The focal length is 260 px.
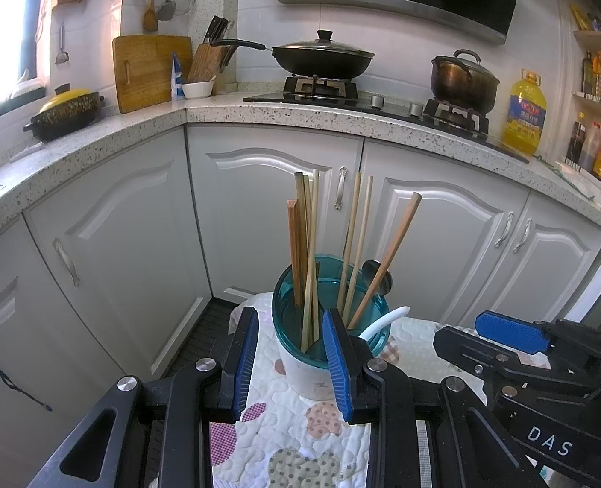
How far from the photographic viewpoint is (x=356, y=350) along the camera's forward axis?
0.290 feet

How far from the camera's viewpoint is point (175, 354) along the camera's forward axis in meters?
0.77

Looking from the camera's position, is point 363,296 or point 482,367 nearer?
point 482,367

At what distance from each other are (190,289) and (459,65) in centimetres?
108.7

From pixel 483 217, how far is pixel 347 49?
58.1 centimetres

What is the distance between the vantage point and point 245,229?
0.76 metres

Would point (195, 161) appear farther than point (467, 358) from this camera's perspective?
Yes

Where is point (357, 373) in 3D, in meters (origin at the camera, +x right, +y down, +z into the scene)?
(0.018, 0.041, 0.075)

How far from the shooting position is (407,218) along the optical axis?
0.22 metres

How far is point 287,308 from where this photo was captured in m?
0.28

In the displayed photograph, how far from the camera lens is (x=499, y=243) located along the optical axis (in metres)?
0.56

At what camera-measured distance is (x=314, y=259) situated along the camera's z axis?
27.1 centimetres

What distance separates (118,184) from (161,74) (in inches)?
22.58

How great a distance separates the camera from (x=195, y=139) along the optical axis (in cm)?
61.8

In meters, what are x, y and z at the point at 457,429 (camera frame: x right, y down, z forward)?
(0.042, 0.048, 0.047)

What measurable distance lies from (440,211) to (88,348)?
0.87 metres
